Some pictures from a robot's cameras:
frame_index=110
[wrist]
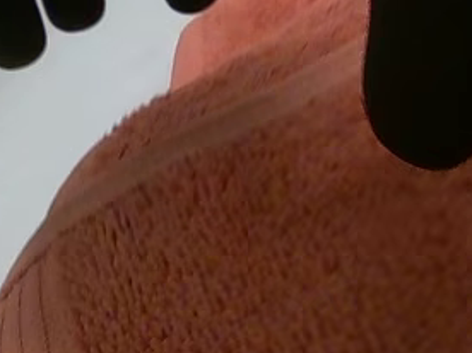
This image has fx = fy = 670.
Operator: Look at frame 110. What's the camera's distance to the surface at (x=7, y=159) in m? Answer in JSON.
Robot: {"answer_m": 0.348}
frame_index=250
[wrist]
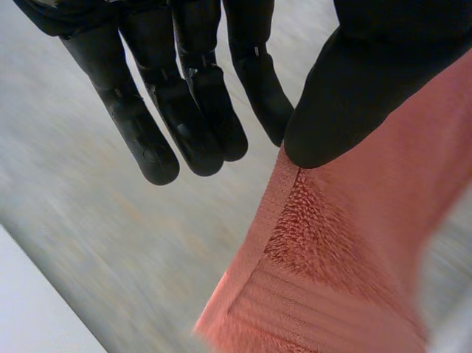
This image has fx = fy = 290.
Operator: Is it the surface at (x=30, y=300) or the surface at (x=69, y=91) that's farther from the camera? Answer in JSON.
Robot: {"answer": "surface at (x=69, y=91)"}
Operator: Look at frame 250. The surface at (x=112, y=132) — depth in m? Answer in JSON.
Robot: {"answer_m": 0.656}
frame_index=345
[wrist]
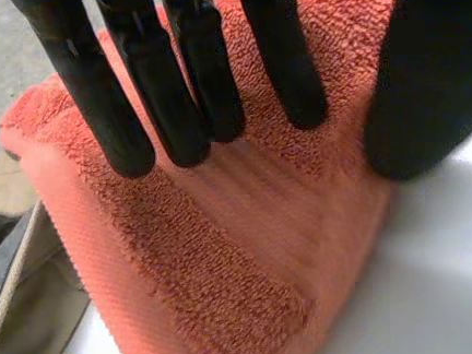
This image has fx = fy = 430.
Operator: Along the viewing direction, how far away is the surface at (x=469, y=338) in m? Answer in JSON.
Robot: {"answer_m": 0.081}
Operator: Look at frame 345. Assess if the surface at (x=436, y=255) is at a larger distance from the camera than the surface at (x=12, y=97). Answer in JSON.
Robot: {"answer": false}
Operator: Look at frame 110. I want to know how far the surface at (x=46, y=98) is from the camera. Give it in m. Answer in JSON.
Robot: {"answer_m": 0.394}
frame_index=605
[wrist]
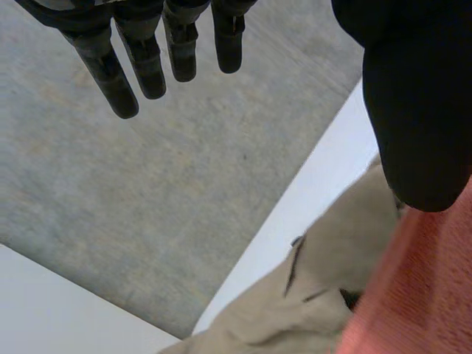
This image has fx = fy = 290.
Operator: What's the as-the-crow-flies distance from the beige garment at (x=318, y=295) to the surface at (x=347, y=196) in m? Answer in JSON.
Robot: {"answer_m": 0.092}
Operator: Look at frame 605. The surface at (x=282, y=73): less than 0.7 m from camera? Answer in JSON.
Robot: {"answer": true}
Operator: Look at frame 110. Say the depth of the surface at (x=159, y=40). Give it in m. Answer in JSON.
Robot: {"answer_m": 0.353}
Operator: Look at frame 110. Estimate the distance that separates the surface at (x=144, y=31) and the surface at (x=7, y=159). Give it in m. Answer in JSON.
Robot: {"answer_m": 0.106}
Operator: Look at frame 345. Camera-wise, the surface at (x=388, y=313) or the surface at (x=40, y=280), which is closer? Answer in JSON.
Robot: {"answer": "surface at (x=388, y=313)"}
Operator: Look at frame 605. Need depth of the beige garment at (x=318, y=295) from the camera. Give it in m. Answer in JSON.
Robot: {"answer_m": 0.191}
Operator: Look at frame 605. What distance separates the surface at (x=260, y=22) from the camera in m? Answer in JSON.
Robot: {"answer_m": 0.511}
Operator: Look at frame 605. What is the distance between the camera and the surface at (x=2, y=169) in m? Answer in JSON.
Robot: {"answer_m": 0.490}
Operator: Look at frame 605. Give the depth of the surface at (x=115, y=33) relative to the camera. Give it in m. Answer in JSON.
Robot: {"answer_m": 0.486}
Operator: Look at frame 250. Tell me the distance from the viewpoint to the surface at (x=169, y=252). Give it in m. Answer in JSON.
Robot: {"answer_m": 0.591}
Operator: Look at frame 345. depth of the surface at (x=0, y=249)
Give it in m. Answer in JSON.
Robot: {"answer_m": 0.145}
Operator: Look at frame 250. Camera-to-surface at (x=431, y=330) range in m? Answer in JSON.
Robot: {"answer_m": 0.501}
